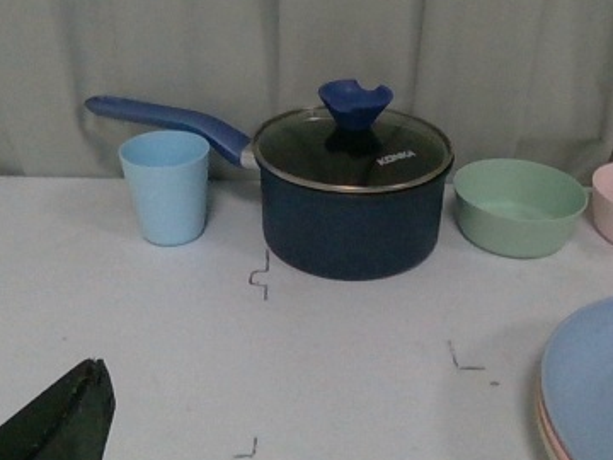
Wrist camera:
[request] Along the viewing direction, how far away is the spot at (29, 155) (meters)? Just the number.
[reply] 0.690
[request] How far back from the lens is the spot at (411, 38) (meters)? Just the number.
[reply] 0.604
[request] Which one is closer to the lens, the spot at (397, 167) or the spot at (453, 188), in this image?
[reply] spot at (397, 167)
[request] which is deeper the spot at (58, 193) or the spot at (465, 314)
[reply] spot at (58, 193)
[request] Calculate the distance from the spot at (58, 193) to the spot at (29, 155). (Unit: meters) Just the number.
[reply] 0.047
